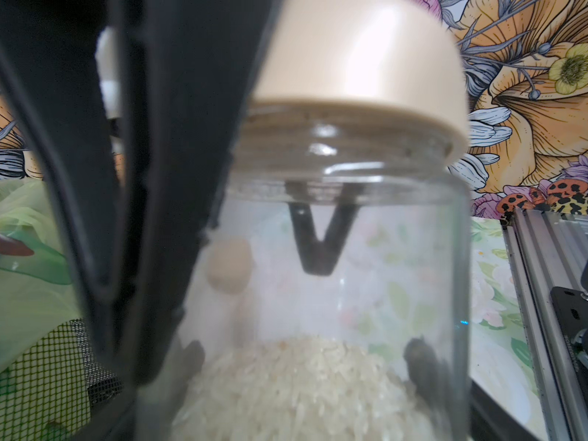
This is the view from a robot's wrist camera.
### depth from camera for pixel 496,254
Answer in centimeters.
41.1 cm.

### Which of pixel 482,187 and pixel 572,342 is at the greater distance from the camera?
Pixel 482,187.

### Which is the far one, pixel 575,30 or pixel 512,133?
Pixel 512,133.

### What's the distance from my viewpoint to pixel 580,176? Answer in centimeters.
42.0 cm.

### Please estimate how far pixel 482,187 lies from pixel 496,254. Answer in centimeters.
17.0 cm.

